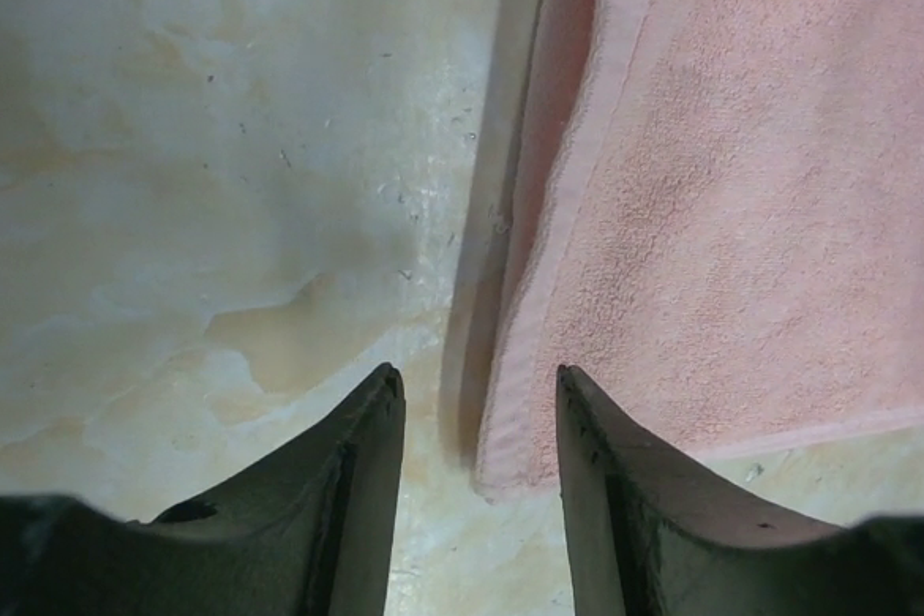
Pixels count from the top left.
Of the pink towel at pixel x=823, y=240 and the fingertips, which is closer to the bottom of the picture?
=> The fingertips.
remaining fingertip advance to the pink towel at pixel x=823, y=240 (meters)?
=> 0.086 m.
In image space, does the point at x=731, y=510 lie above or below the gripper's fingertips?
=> Below.
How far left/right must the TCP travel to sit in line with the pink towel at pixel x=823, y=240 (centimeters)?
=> Right by 12.0 cm.
